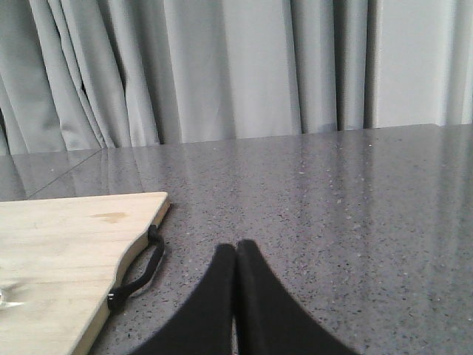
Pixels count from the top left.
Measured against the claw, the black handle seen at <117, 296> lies left.
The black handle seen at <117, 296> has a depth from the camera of 26.3 cm.
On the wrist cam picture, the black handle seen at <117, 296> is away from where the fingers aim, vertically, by 10.7 cm down.
